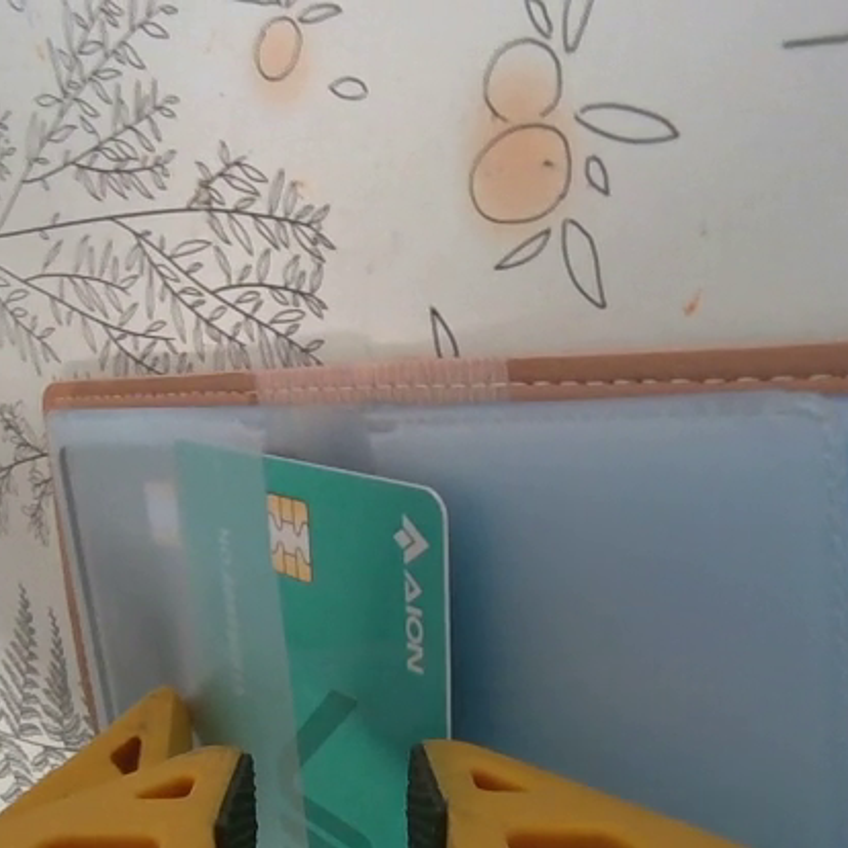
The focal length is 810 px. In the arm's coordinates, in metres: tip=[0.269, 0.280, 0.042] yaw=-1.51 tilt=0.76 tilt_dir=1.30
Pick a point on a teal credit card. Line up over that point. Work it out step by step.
Teal credit card: pixel (318, 564)
Where the gripper would land: (397, 742)
Gap right in the picture ~ -0.013 m
Gap up in the picture ~ 0.021 m
Picture right, in the arm's axes = (cos(yaw), sin(yaw)) = (cos(-1.51), sin(-1.51)) = (0.061, -0.998)
Picture up, in the arm's axes = (-sin(yaw), cos(yaw)) = (0.998, 0.061)
Move = gap right * picture right + gap up * picture up = -0.013 * (0.061, -0.998) + 0.021 * (0.998, 0.061) = (0.020, 0.014) m
Target = tip + move = (0.269, 0.280) + (0.020, 0.014) = (0.289, 0.294) m
Length of the move = sqrt(0.020**2 + 0.014**2) = 0.024 m
Lined up to begin with (within 0.02 m)? 0.024 >= 0.02, so no
